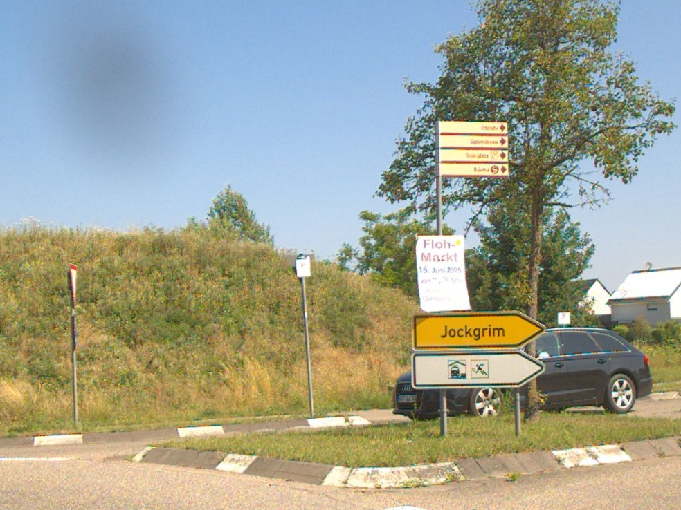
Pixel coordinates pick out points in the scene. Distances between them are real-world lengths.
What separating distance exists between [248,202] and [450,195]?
195ft

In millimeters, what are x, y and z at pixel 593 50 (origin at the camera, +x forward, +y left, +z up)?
(14995, -3345, 2575)

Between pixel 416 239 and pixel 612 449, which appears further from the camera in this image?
pixel 416 239

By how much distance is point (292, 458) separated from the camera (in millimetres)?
11121

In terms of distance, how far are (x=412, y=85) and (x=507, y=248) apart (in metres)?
29.5

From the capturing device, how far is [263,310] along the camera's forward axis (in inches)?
1152

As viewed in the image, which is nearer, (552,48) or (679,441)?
(679,441)

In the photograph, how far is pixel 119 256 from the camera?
3004 centimetres

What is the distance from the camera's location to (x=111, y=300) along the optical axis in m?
28.0

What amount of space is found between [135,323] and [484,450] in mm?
17986

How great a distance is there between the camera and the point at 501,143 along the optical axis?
49.5ft

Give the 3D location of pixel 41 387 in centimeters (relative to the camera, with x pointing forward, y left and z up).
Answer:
(2482, 671, -283)

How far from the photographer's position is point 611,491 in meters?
9.57

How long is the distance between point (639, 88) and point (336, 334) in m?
16.5

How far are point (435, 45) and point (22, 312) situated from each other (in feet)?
53.7

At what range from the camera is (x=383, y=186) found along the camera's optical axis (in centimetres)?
1275

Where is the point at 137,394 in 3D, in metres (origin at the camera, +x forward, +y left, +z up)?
(24.52, 4.50, -2.94)

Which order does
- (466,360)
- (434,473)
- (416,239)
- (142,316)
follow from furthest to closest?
1. (416,239)
2. (142,316)
3. (466,360)
4. (434,473)

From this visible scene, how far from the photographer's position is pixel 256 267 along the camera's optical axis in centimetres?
3094

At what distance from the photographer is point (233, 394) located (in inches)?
975

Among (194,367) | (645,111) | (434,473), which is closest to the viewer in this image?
(434,473)

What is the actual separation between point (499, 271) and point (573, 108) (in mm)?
30040

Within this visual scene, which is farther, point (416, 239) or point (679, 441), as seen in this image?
point (416, 239)
